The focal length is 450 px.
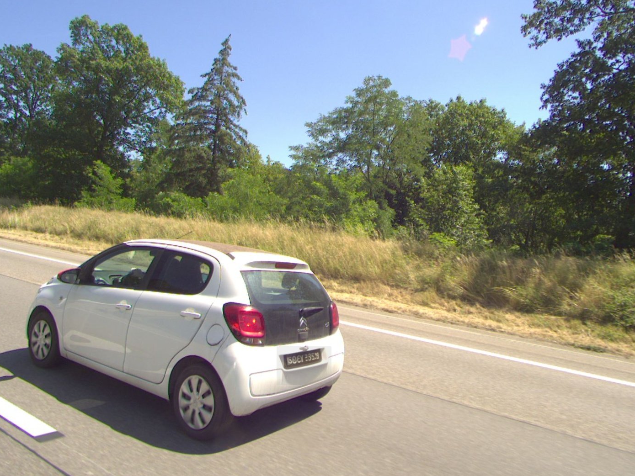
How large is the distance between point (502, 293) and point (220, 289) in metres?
12.5

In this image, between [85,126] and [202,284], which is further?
[85,126]

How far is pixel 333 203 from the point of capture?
23.9 metres

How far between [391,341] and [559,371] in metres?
3.10

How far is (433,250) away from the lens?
696 inches

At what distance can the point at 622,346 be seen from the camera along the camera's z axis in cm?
1122

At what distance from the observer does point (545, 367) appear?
812 centimetres

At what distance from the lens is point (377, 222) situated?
2666 cm

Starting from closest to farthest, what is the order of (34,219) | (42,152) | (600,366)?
(600,366)
(34,219)
(42,152)

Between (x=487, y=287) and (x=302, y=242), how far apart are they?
839cm

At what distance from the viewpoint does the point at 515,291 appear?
46.3ft

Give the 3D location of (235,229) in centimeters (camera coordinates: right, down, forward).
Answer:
(-418, -39, 2328)

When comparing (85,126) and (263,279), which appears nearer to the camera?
(263,279)

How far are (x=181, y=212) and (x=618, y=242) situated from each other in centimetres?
2506

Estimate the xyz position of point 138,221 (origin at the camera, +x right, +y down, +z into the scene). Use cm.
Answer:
(-1073, -90, 2771)

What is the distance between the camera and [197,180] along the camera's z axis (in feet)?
108

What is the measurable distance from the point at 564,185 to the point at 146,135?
35455 millimetres

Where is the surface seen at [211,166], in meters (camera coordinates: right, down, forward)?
(-7.67, -5.00, 33.63)

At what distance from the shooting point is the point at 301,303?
3260mm

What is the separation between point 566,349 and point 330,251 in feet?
32.2

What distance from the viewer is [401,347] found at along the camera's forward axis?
27.5ft

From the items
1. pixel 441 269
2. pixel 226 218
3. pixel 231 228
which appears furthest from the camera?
pixel 226 218

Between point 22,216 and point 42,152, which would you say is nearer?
point 22,216
